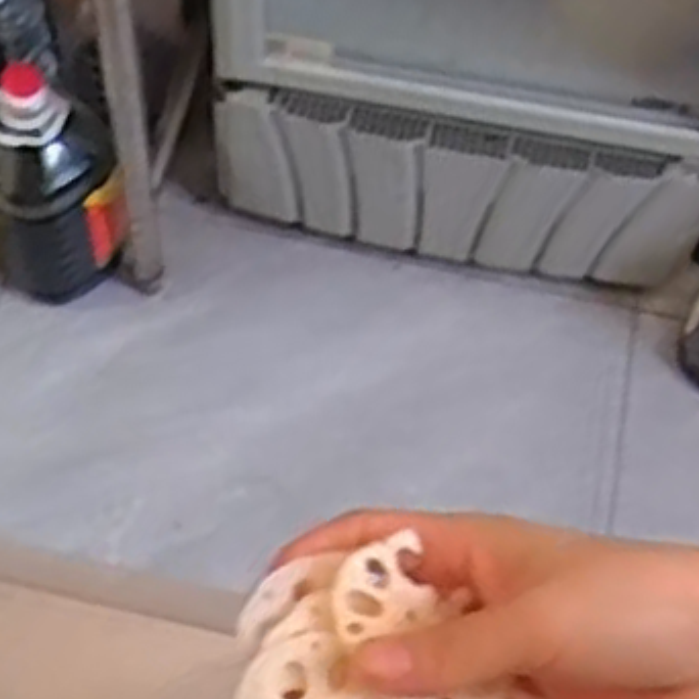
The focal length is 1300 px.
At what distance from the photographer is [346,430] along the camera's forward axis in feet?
5.289

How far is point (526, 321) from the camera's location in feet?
5.541

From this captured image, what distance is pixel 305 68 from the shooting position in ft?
4.838

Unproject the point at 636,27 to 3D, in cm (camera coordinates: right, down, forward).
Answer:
(32.8, -36.7, 151.3)

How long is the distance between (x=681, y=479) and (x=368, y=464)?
1.341ft

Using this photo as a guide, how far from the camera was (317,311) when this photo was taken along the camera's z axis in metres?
1.679

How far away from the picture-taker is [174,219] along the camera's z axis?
173.8cm

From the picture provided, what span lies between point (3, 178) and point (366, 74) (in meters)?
0.432

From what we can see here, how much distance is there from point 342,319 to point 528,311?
24.1 cm

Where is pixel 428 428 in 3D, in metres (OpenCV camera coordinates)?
(0.098, 0.099, 1.629)

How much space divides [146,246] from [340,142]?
264 mm

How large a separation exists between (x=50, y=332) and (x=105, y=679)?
114.2cm

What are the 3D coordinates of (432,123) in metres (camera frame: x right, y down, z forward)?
(0.095, -0.260, 1.515)

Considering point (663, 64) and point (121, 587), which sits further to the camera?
point (663, 64)

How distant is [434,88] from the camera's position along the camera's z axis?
1466 mm

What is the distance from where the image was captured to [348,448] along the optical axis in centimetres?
159.9

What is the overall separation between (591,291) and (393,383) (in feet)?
0.946

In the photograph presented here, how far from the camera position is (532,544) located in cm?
40.9

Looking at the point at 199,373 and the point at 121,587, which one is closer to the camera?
the point at 121,587

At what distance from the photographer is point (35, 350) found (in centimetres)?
160.2
